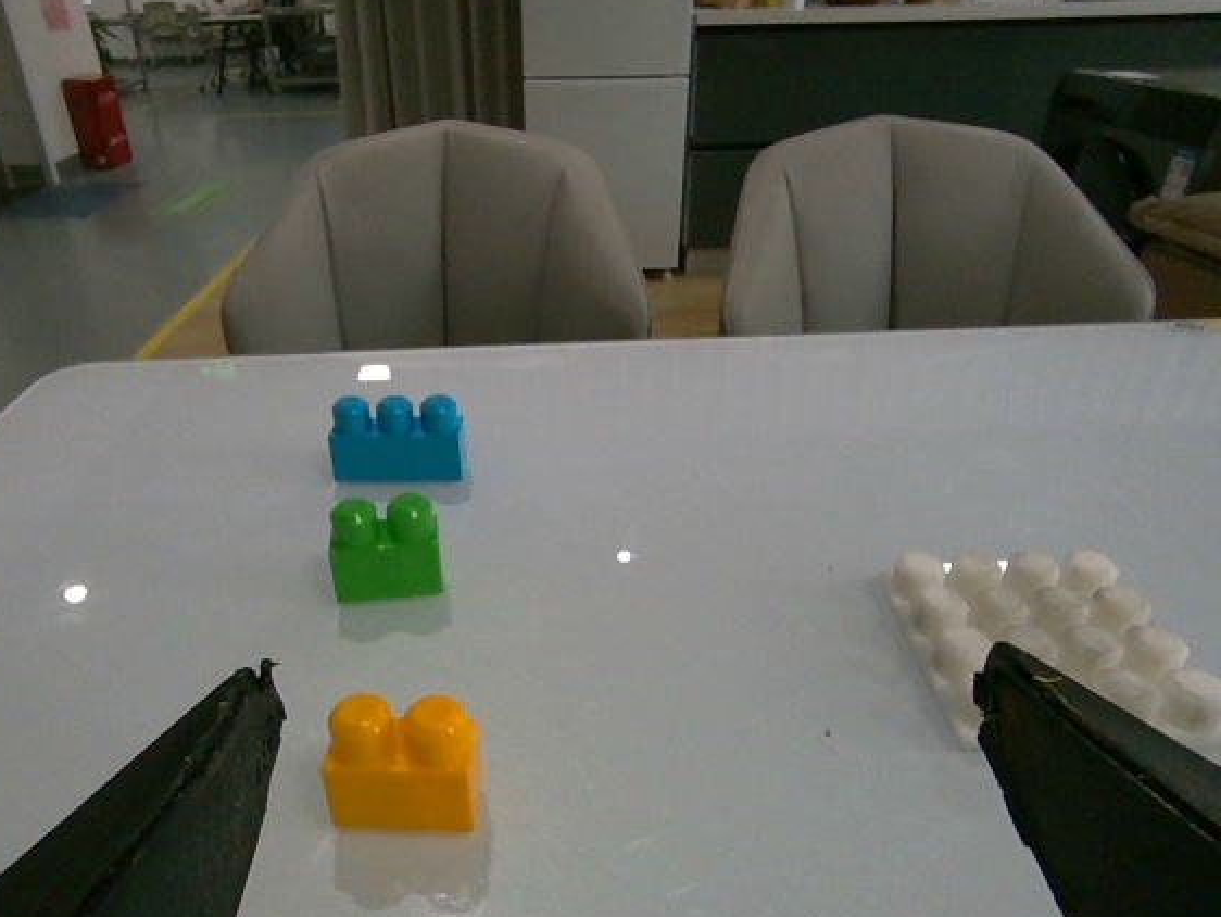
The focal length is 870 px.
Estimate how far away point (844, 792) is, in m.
0.396
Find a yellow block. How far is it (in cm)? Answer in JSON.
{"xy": [405, 763], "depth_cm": 36.7}
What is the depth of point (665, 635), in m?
0.494
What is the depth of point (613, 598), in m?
0.525
